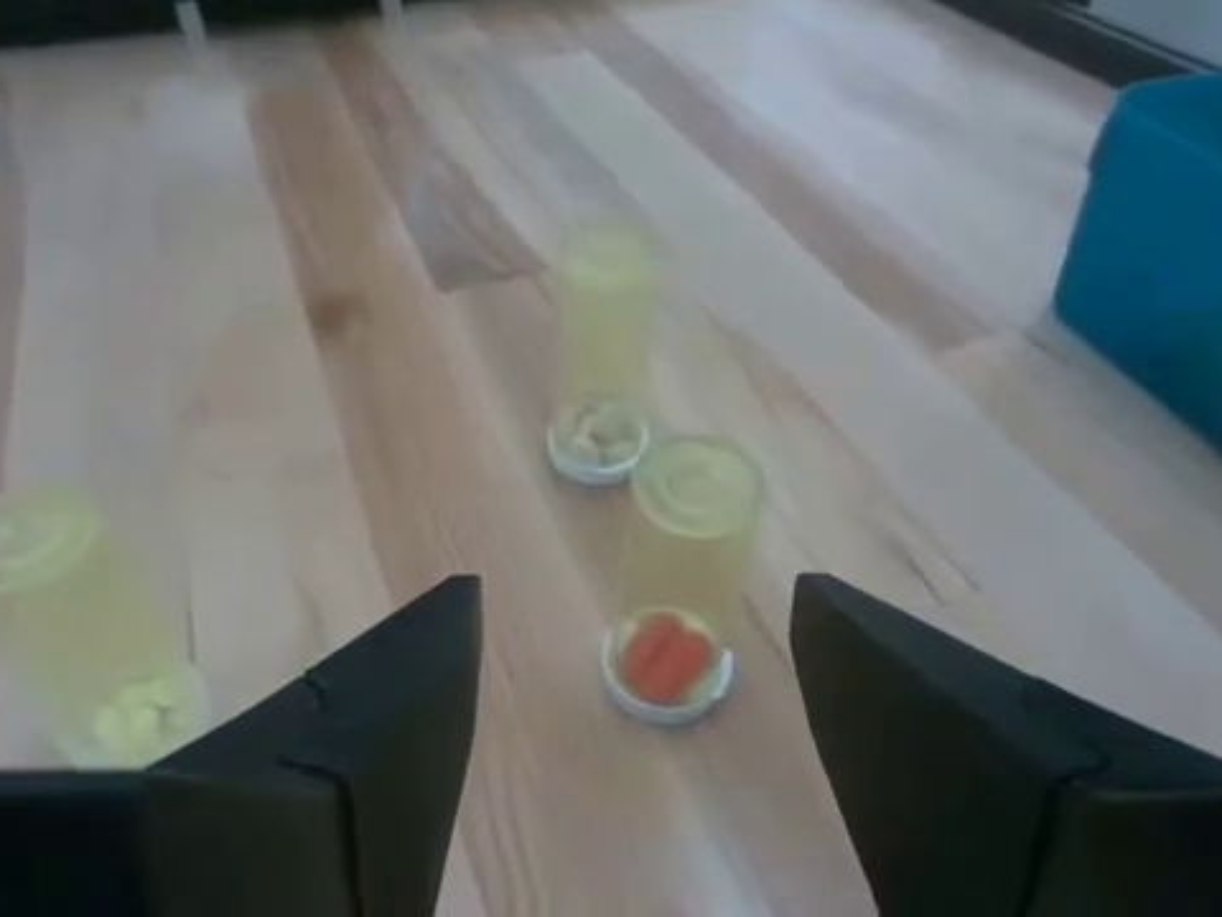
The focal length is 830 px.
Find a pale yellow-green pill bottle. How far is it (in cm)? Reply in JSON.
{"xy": [604, 268], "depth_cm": 18.2}
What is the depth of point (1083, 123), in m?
0.375
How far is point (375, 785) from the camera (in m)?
0.065
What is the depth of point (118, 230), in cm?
30.2
